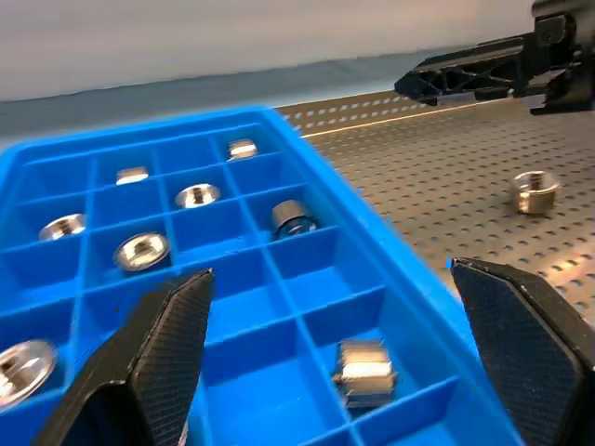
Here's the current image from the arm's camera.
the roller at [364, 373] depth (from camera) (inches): 6
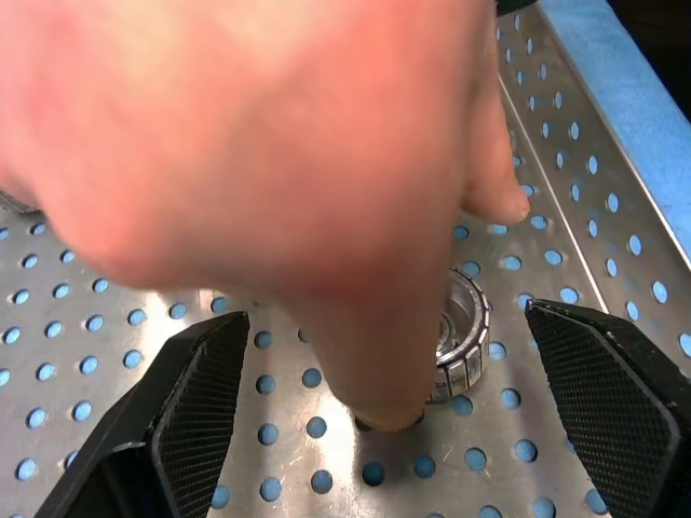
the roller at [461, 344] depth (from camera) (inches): 5
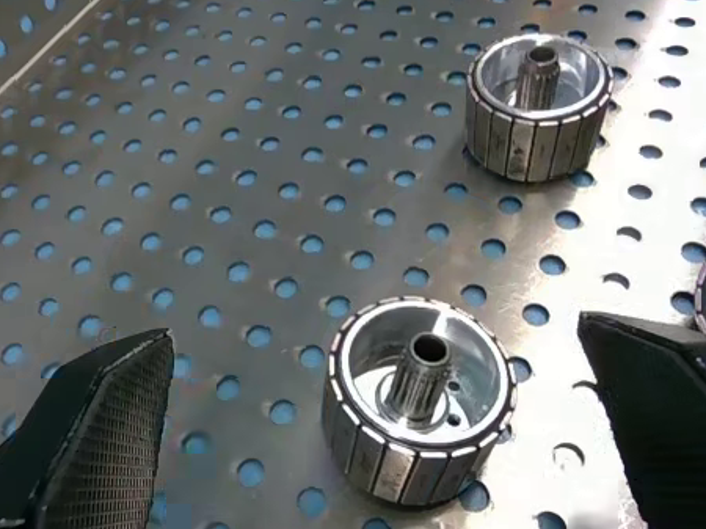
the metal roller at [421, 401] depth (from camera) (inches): 5
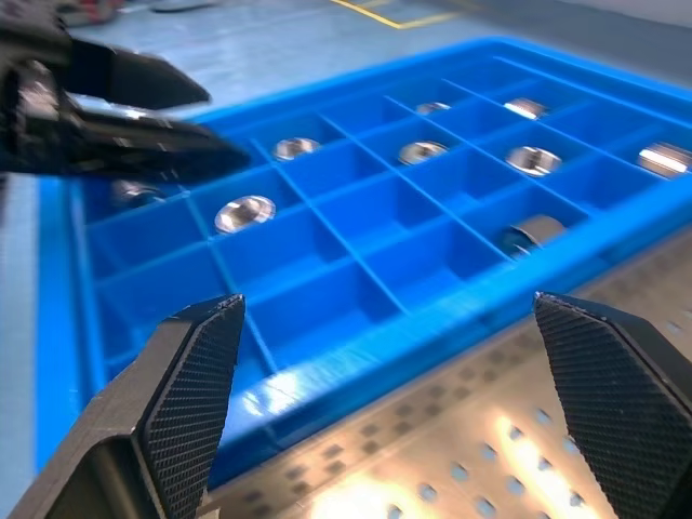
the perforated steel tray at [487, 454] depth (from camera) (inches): 7
